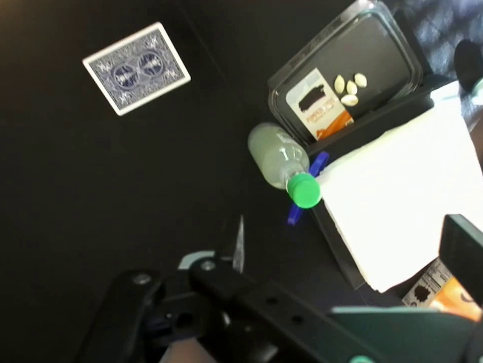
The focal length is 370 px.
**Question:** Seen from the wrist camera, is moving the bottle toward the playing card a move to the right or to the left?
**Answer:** left

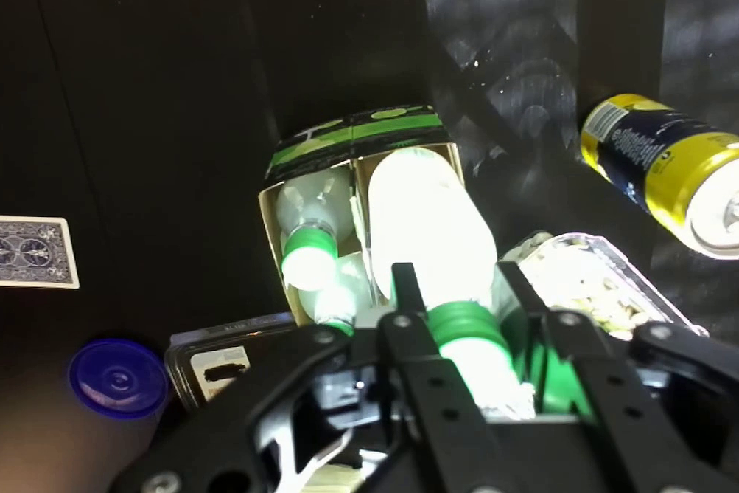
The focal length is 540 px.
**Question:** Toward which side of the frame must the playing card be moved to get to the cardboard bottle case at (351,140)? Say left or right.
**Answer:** right

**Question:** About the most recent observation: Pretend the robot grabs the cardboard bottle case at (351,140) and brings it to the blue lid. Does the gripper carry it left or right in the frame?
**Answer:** left

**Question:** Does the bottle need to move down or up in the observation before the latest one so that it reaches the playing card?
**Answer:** up

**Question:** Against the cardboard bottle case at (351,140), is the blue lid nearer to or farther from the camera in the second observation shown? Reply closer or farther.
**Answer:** farther

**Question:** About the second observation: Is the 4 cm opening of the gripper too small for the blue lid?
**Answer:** Yes.

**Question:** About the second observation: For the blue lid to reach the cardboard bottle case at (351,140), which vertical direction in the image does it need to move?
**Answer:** up

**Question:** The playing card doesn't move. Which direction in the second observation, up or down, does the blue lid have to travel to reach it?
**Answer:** up

